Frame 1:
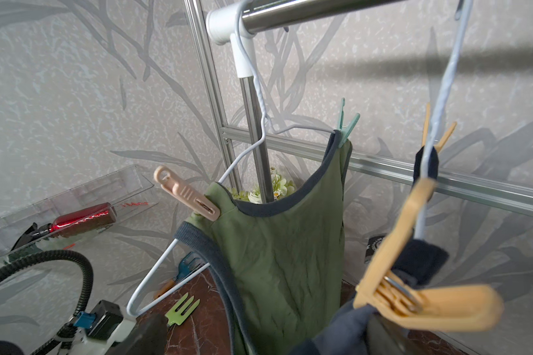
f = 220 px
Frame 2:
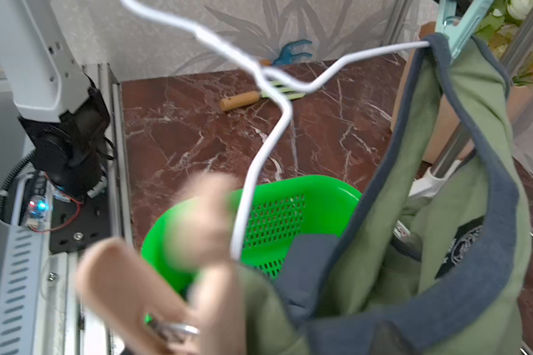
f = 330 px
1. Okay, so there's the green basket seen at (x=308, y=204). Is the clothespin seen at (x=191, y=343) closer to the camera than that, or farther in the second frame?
closer
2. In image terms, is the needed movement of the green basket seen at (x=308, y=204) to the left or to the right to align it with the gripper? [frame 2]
left
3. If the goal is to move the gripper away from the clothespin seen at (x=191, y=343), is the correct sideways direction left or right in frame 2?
right
